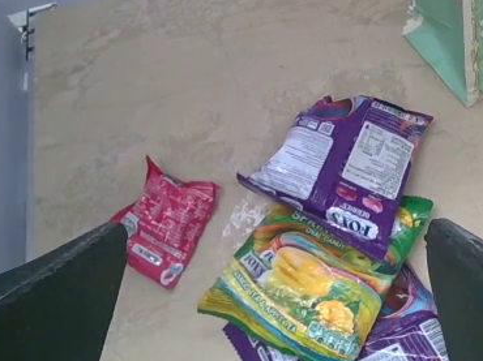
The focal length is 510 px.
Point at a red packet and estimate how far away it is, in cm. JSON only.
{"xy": [163, 223], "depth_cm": 46.9}
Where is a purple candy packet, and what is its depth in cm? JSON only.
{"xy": [341, 167], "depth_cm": 43.5}
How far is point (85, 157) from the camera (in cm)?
53.0
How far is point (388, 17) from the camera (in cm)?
55.7
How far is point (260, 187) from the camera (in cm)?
42.9
